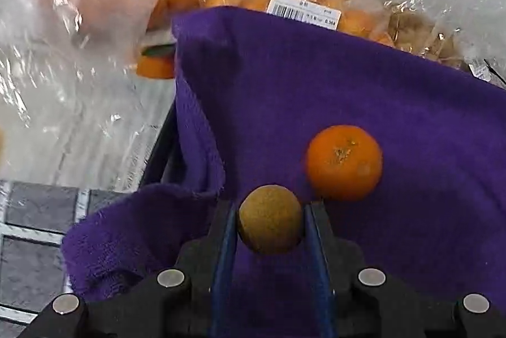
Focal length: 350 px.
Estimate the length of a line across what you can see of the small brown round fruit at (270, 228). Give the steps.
Real size ≈ 2.4 cm
Edge pixels: (268, 185), (272, 254)
Size in the image = sqrt((272 - 268)^2 + (254 - 185)^2) = 69 px
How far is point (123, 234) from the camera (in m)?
0.101
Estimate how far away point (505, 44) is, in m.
0.305
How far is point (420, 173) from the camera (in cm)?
20.7
